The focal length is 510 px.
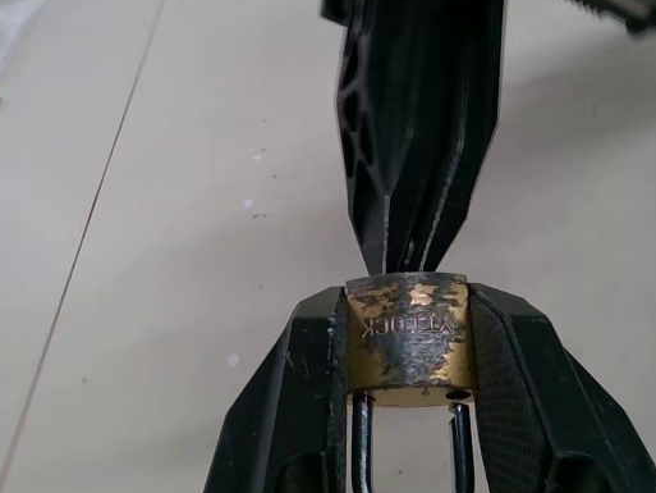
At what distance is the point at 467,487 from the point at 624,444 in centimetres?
3.0

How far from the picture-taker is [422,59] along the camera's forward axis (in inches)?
3.89

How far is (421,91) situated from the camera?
98mm

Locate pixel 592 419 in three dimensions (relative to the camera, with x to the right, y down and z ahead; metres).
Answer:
(0.033, 0.021, 0.059)

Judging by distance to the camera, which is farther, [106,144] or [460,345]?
[106,144]

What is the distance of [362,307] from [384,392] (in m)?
0.02

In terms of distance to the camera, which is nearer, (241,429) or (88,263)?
(241,429)

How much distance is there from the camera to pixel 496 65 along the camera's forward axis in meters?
0.10

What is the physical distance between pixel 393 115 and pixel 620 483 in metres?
0.07

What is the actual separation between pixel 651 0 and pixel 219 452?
12.6cm

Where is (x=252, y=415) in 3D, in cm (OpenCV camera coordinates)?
(-1.0, 2.2, 6.6)

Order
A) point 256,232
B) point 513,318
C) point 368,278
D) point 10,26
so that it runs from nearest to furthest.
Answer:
point 513,318, point 368,278, point 256,232, point 10,26

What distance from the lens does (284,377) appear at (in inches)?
2.66

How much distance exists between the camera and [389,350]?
8.8 centimetres

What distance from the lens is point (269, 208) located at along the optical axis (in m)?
0.26

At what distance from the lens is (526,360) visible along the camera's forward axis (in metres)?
0.07

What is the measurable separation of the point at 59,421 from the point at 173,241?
0.315 ft

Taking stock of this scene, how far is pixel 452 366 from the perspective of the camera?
8.6cm

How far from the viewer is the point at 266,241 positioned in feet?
0.80

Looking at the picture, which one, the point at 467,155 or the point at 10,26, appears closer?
the point at 467,155

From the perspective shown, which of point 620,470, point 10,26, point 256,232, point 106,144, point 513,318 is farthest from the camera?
point 10,26

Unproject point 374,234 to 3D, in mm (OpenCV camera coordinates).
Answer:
(10, -2, 104)

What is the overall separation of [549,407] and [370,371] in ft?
0.11
